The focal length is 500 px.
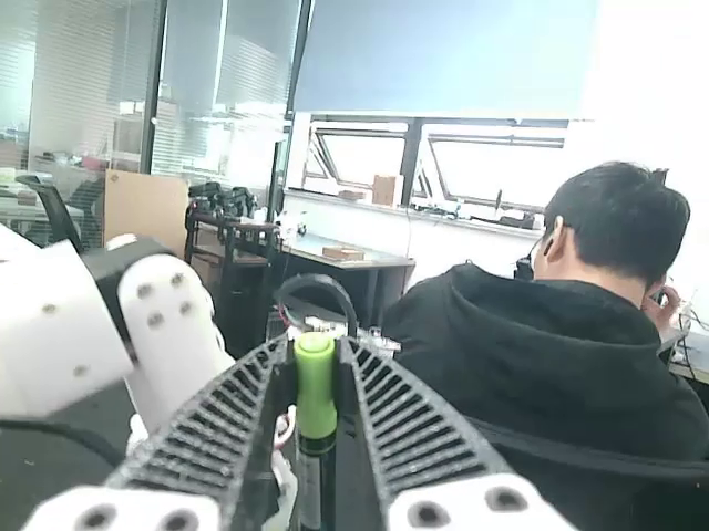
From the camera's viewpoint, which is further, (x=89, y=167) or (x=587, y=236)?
(x=89, y=167)

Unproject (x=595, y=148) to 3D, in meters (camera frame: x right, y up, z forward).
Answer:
(1.155, 0.520, 2.355)

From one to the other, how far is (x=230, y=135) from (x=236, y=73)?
39.7 cm

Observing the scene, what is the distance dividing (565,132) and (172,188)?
1.928 m

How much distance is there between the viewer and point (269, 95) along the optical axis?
11.146ft

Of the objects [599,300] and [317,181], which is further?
[317,181]

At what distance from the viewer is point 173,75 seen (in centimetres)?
302.3

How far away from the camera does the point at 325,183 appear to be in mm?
3323

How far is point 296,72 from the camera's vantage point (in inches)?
130.88

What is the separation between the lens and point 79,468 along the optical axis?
1.662 feet

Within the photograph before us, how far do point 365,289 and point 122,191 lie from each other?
4.037ft

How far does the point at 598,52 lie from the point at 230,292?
6.694ft

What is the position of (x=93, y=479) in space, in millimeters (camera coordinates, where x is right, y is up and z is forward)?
(-250, -216, 495)

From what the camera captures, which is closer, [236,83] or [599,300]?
[599,300]

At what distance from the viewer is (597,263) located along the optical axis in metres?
0.709

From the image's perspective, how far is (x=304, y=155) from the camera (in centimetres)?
337.1

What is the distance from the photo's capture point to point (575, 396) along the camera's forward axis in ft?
1.912
